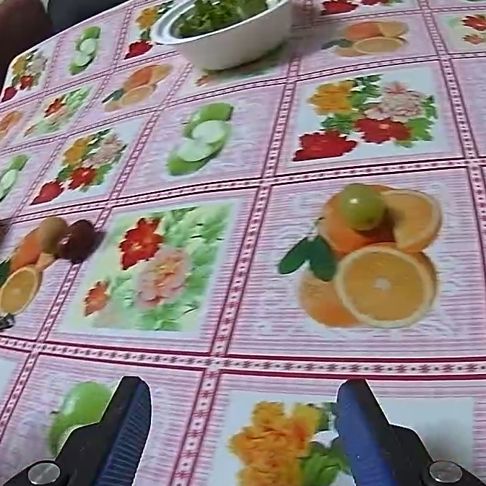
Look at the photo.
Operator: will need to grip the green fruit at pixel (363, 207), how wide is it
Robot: Approximately 0.9 in.
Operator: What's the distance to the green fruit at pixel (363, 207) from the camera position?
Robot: Approximately 8.0 in.
